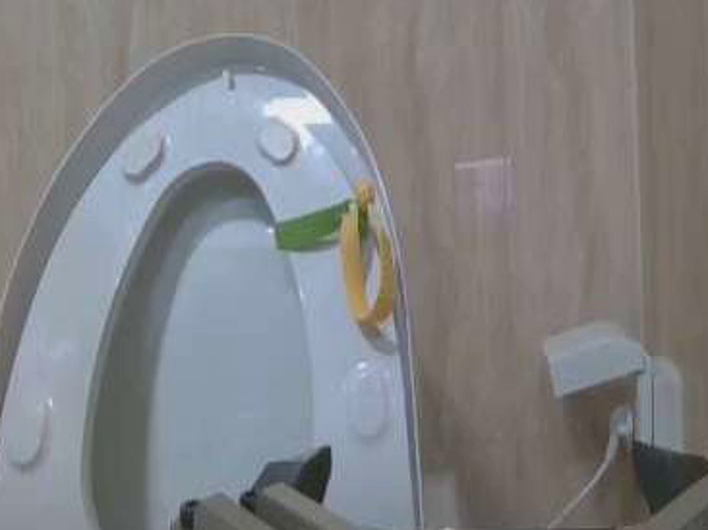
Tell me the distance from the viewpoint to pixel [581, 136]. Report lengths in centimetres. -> Roughly 82.2 cm
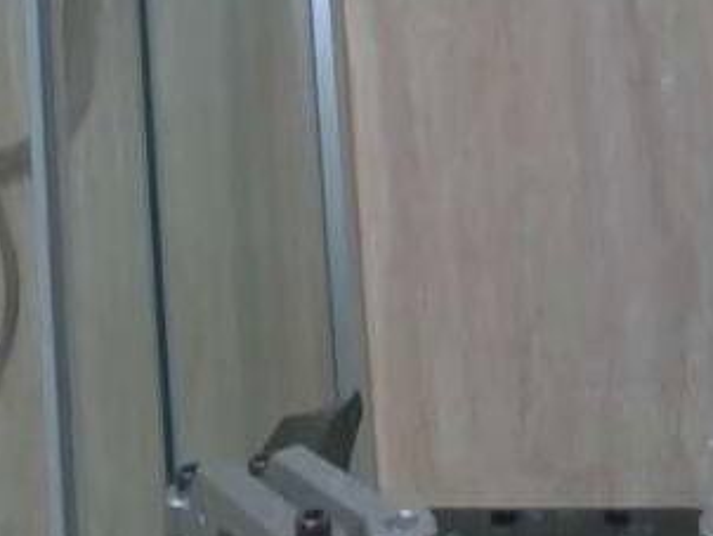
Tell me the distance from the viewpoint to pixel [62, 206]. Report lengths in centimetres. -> Roughly 52.6 cm
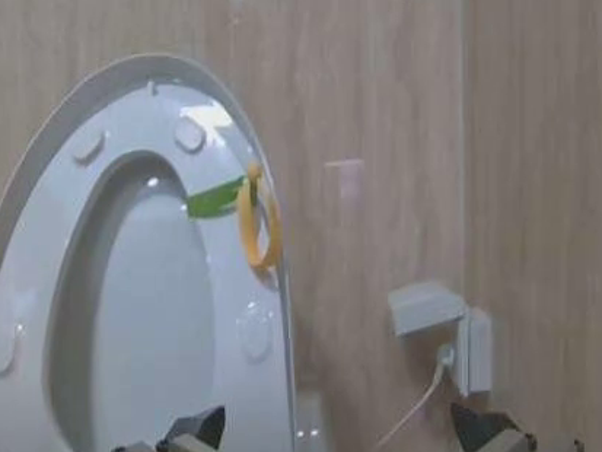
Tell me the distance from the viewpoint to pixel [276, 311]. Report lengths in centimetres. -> Roughly 51.2 cm
